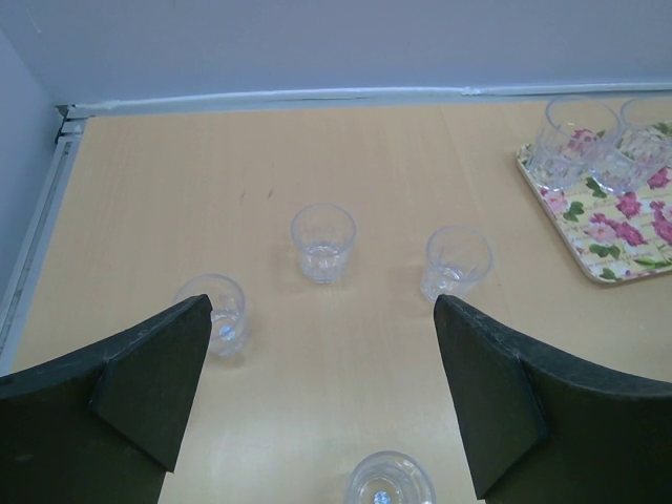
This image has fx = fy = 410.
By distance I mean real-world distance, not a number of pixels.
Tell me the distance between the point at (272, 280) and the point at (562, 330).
0.312 meters
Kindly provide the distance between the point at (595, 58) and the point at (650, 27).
0.070 meters
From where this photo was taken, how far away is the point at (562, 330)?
0.429 meters
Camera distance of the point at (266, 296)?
0.438 meters
